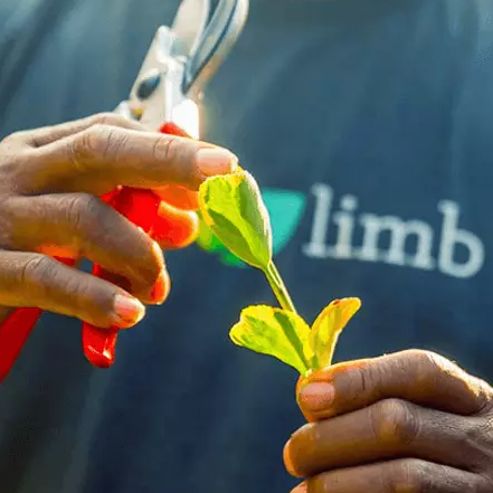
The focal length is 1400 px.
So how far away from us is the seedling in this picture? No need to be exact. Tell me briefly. It's roughly 51 cm from the lens.
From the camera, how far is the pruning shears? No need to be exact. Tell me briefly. It's roughly 61 cm from the lens.
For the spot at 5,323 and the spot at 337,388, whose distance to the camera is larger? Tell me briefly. It would be the spot at 5,323.
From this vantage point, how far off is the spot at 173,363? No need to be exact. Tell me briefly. About 76 cm from the camera.
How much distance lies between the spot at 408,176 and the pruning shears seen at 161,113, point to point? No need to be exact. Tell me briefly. Estimated: 20 cm.
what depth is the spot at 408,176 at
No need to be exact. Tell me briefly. Its depth is about 77 cm.
